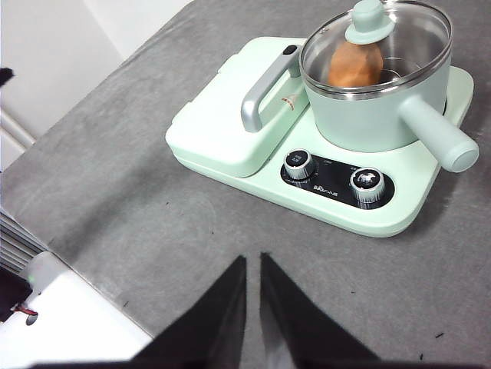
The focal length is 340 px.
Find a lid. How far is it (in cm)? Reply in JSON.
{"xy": [411, 31], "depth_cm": 38.2}
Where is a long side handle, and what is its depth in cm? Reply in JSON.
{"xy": [287, 61], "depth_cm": 44.9}
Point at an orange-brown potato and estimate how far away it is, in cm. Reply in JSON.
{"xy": [357, 64], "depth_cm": 37.7}
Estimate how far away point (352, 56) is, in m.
0.38
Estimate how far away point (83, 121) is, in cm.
79.9
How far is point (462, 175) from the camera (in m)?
0.40
